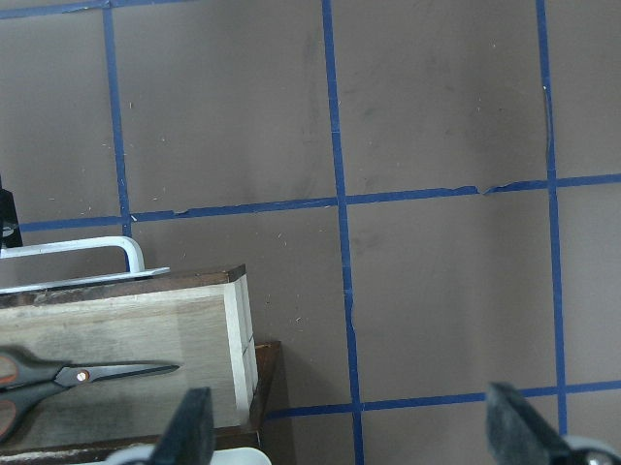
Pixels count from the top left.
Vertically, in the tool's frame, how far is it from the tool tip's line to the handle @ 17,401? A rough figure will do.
That's 10 cm down, gripper frame.
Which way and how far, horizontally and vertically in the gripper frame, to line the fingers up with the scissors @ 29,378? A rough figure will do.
Go 25 cm to the left and 8 cm down.
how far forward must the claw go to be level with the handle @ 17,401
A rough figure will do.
About 20 cm.
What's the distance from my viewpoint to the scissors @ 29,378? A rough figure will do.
The depth is 37 cm.
